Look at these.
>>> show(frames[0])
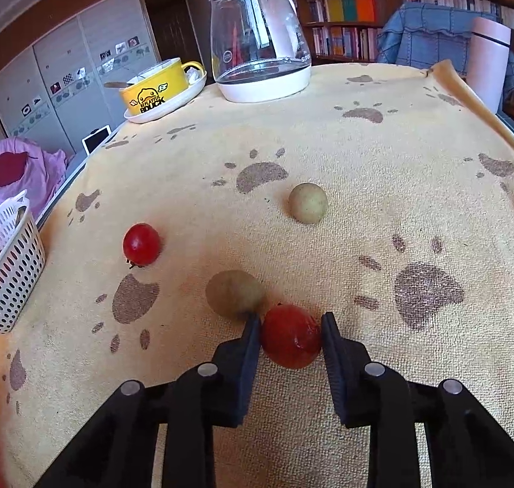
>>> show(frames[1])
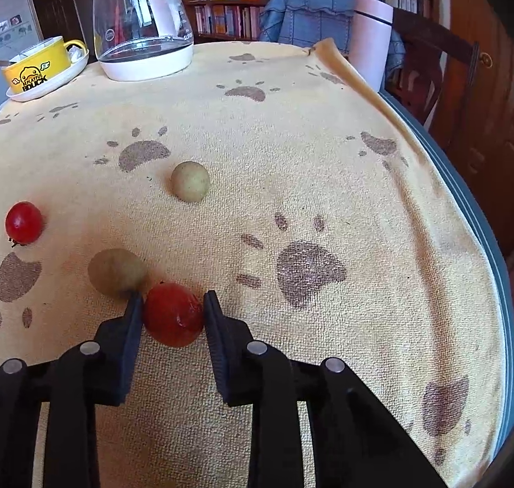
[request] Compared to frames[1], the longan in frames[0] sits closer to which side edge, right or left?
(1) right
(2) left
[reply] 1
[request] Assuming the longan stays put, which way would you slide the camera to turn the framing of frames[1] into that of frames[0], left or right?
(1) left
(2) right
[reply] 1
